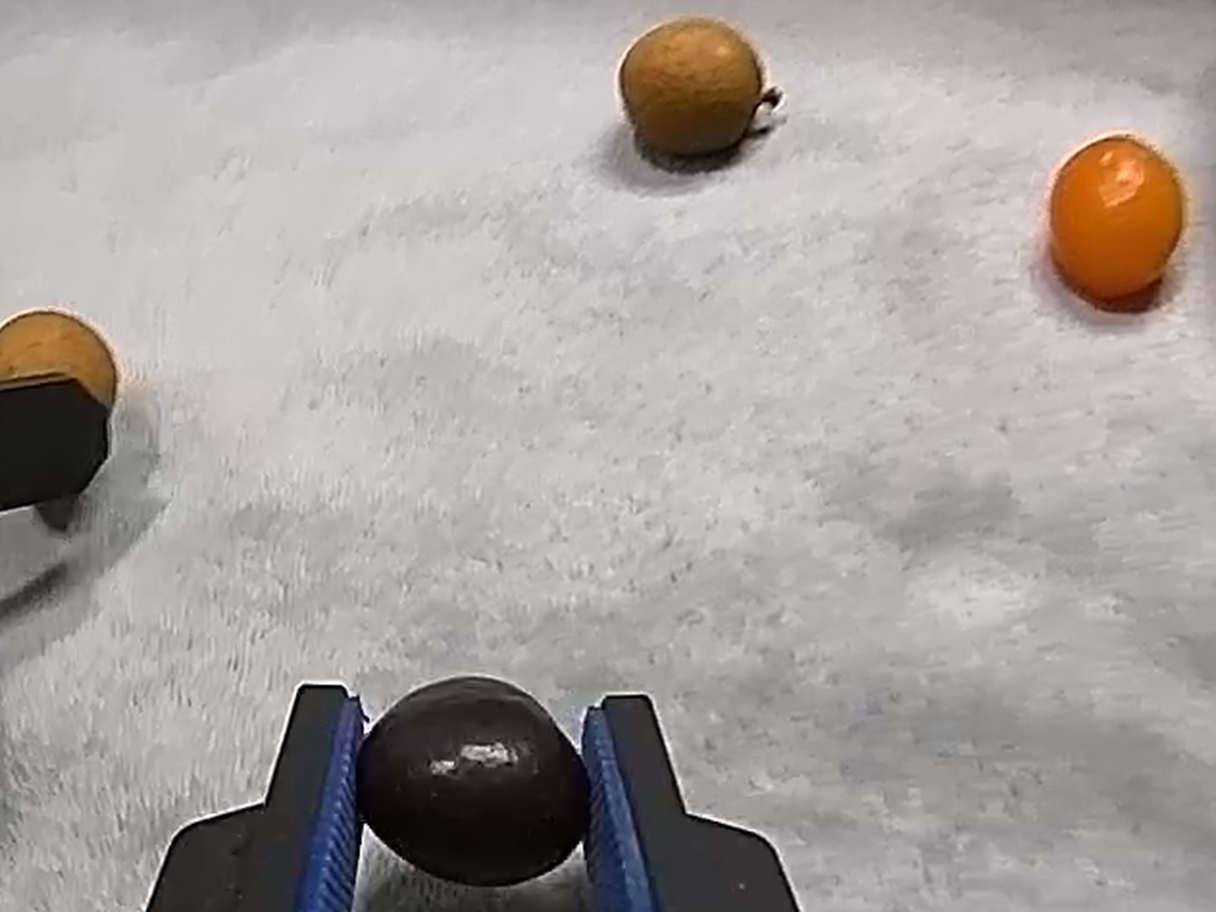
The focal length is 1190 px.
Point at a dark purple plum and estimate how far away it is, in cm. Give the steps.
Pixel: (468, 784)
Opposite edges: (392, 705), (554, 867)
Apparent span = √((554 - 392)² + (867 - 705)²) = 229 px
True span ≈ 2.3 cm
Depth = focal length · true span / apparent span = 1190 · 2.3 / 229 = 12.0 cm
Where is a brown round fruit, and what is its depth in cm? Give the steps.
Pixel: (687, 91)
Opposite edges: (660, 26), (728, 162)
Apparent span = √((728 - 660)² + (162 - 26)²) = 152 px
True span ≈ 2.8 cm
Depth = focal length · true span / apparent span = 1190 · 2.8 / 152 = 21.9 cm
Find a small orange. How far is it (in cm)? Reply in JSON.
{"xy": [1114, 216], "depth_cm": 16.5}
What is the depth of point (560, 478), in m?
0.175
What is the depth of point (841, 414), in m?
0.170
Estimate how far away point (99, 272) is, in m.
0.241
